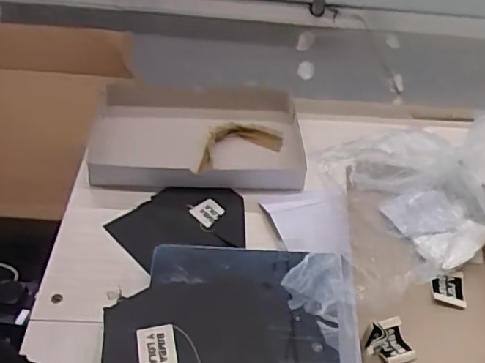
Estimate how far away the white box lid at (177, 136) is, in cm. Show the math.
Edge pixels: (90, 134), (303, 140)
Real span: about 29.4 cm
Span in pixels = sqrt((303 - 90)^2 + (140 - 134)^2) = 213 px
Focal length: about 540 px
Distance = focal length * real span / span in pixels = 540 * 29.4 / 213 = 74.5 cm
